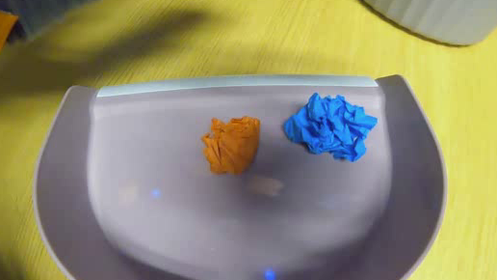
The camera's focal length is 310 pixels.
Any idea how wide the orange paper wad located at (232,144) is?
3.2 cm
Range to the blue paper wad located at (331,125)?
16.9 cm
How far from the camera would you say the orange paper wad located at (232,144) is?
17.6 cm
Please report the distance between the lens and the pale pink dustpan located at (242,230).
16.8 cm
